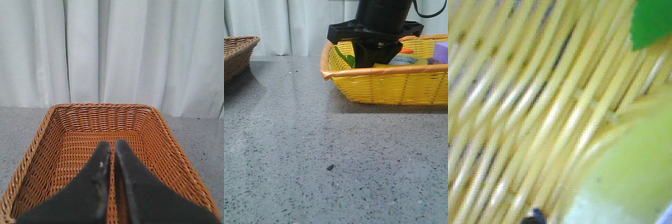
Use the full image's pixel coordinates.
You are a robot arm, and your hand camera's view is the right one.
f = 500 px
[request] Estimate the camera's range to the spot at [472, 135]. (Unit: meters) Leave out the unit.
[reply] 0.139
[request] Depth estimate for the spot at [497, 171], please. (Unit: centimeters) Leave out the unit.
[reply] 14.6
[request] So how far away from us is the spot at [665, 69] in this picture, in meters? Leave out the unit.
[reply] 0.147
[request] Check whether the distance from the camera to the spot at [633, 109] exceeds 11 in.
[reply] No
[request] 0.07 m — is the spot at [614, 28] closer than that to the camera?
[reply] No
